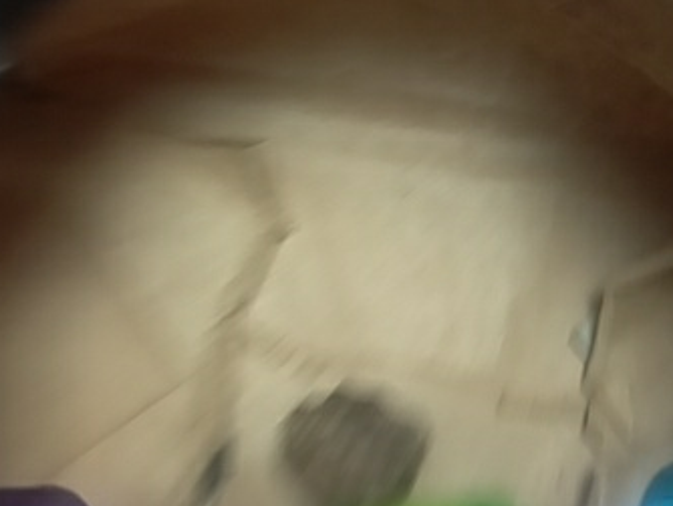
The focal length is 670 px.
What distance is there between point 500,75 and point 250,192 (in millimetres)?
85

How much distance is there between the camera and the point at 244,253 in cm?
20.0

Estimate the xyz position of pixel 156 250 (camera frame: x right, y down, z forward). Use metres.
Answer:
(-0.054, -0.001, 0.198)

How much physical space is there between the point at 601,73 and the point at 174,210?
0.137m

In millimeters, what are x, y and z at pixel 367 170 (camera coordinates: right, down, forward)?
(10, -26, 207)

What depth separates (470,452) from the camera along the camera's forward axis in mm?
188

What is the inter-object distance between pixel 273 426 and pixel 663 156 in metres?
0.147

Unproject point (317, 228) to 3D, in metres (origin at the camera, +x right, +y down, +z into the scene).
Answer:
(-0.006, -0.007, 0.203)

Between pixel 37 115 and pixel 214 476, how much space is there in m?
0.121

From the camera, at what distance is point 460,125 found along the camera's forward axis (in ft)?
0.687

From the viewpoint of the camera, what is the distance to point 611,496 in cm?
18.6

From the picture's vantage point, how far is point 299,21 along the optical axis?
20.1 cm

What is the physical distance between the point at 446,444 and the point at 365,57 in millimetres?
118

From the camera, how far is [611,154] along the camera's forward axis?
21.0cm

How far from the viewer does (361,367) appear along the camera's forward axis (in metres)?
0.194

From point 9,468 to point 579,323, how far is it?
171 mm

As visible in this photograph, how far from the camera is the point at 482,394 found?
19.4 cm

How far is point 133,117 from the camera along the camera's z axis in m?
0.205
